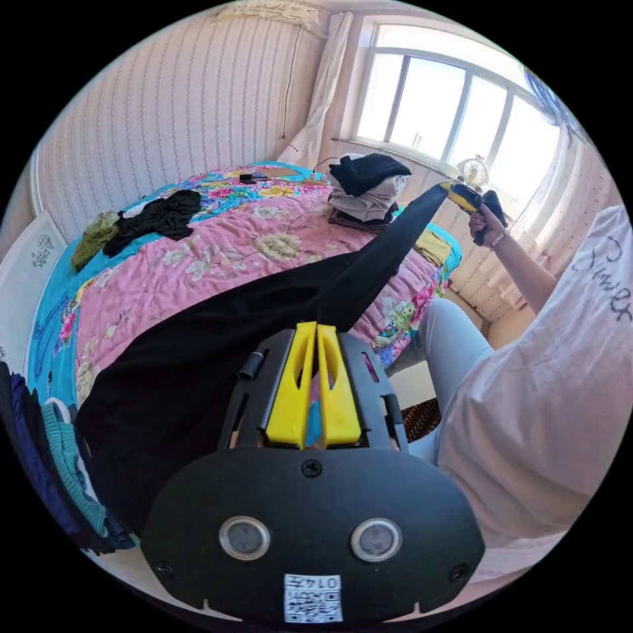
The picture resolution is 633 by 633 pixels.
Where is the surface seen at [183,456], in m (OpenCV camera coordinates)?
(-0.242, 0.240, 0.228)

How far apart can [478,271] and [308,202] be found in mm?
1653

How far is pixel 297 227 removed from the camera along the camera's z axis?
715 mm

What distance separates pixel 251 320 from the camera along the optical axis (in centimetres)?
40.3

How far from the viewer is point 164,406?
0.843 feet

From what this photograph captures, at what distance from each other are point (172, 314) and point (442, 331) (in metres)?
0.787

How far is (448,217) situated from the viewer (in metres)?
1.297

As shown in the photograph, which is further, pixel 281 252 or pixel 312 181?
pixel 312 181

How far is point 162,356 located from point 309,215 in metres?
0.797

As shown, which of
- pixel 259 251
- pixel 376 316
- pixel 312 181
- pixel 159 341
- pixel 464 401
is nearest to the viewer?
pixel 464 401

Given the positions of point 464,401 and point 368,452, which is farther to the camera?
point 464,401

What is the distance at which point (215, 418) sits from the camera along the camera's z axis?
273 millimetres

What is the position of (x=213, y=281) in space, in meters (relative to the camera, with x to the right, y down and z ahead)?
(-0.314, -0.125, 0.498)

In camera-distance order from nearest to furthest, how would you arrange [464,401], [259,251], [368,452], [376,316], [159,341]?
[368,452], [464,401], [159,341], [376,316], [259,251]

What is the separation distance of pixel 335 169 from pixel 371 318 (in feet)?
2.030

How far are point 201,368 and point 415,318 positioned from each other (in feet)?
2.130

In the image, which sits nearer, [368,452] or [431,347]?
[368,452]

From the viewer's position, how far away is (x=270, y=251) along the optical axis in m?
0.612

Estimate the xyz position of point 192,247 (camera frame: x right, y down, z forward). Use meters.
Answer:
(-0.468, -0.281, 0.569)

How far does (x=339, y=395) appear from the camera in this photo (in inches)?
2.97

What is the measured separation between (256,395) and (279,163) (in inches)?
90.56

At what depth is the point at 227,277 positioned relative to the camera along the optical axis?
20.30 inches

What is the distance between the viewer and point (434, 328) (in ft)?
1.804
